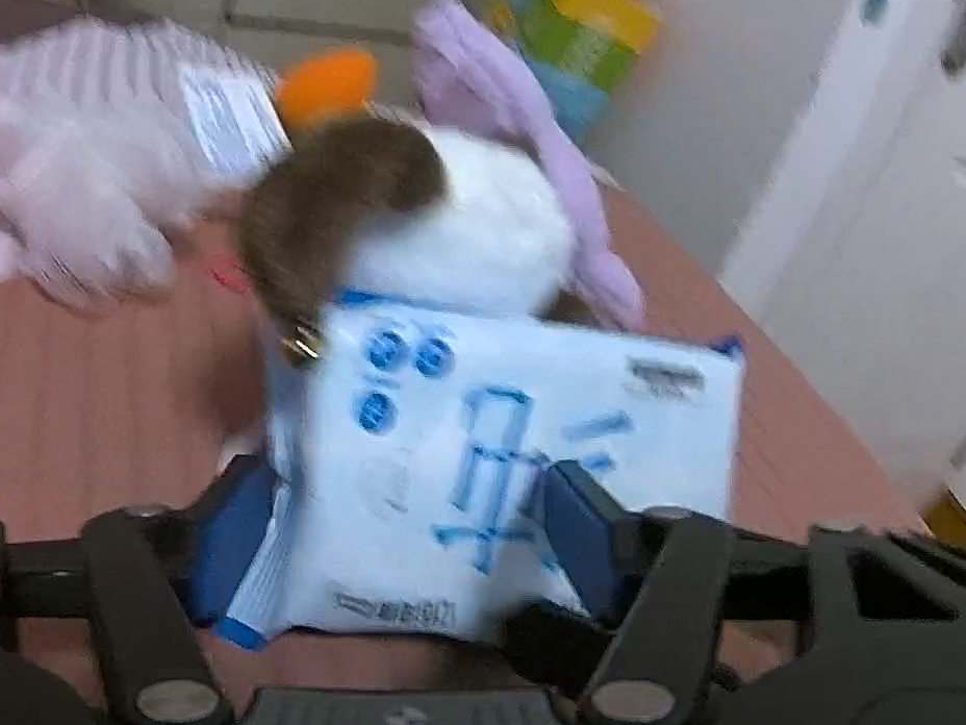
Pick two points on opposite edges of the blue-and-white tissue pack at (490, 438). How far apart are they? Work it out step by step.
True size ≈ 6.8 cm
Edge pixels: (464, 639), (506, 319)
Size in the image = √((506 - 464)² + (639 - 319)²) = 323 px
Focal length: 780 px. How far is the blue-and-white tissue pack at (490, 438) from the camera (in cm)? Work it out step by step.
Depth = focal length · true size / size in the image = 780 · 6.8 / 323 = 16.4 cm
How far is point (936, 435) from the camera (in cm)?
109.4
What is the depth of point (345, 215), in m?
0.14
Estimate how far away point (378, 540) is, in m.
0.15
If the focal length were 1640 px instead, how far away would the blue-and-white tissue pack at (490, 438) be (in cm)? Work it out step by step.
Depth = focal length · true size / size in the image = 1640 · 6.8 / 323 = 34.5 cm
